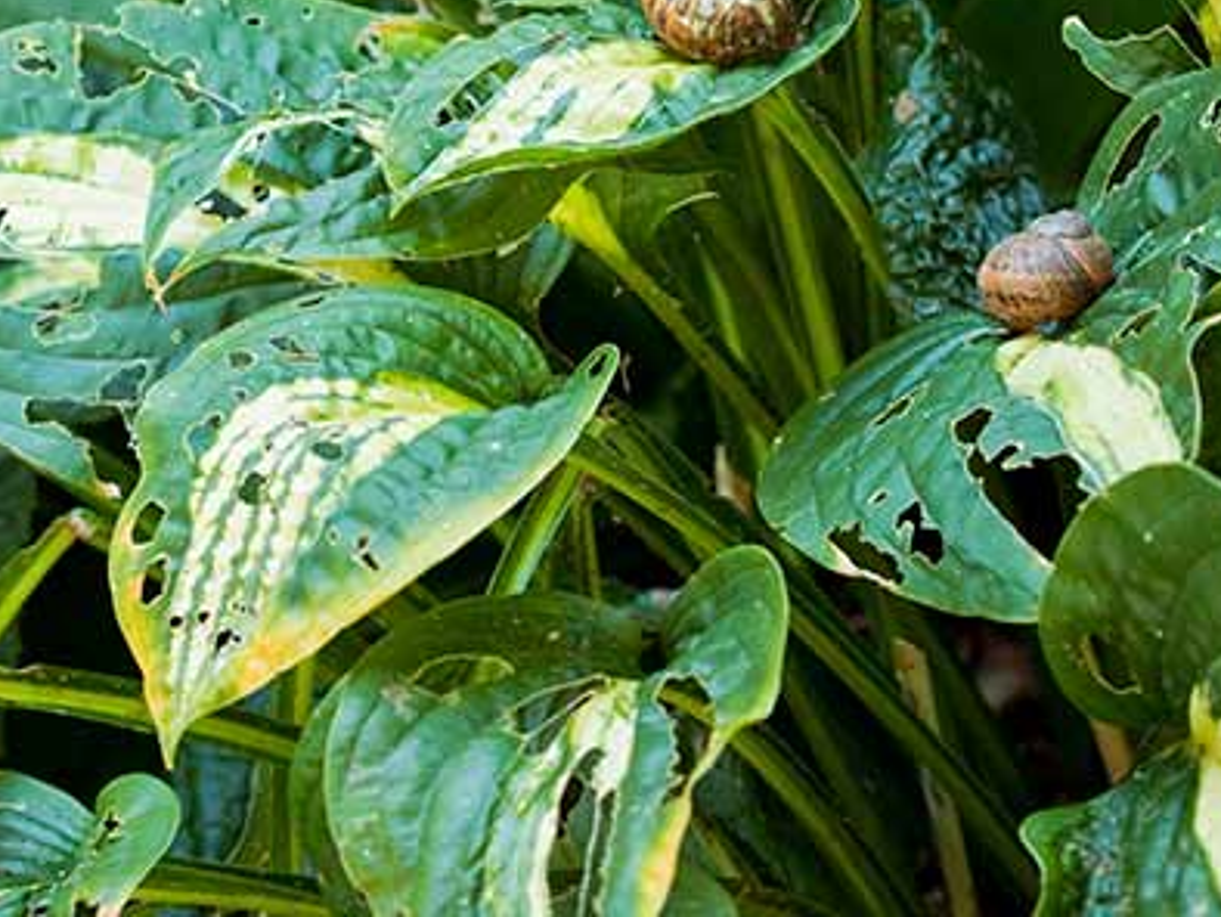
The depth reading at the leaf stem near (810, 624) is 0.717 m.
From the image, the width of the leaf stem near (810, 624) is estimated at 0.010 m.
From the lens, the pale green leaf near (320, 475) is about 0.649 m away.
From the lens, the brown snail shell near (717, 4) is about 0.687 m away.
